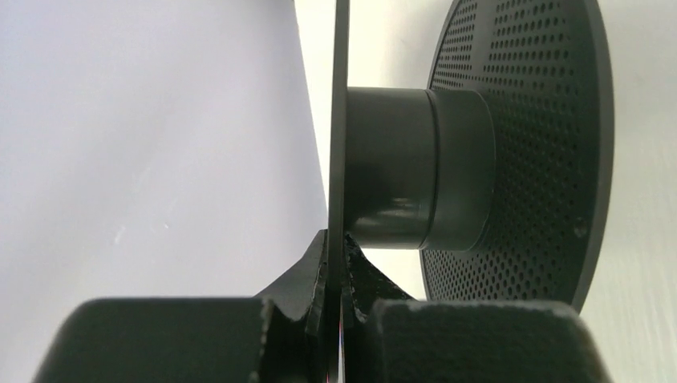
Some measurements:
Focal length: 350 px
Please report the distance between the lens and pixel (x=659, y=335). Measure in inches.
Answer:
Roughly 7.9 in from the viewpoint.
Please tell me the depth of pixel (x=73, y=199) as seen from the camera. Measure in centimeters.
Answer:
36.7 cm from the camera.
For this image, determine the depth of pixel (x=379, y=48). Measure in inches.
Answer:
Approximately 14.3 in.
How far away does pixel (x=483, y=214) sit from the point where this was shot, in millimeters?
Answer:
Approximately 148 mm.
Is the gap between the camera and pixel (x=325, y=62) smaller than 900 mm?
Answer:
Yes.
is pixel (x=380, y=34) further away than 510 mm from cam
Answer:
No.
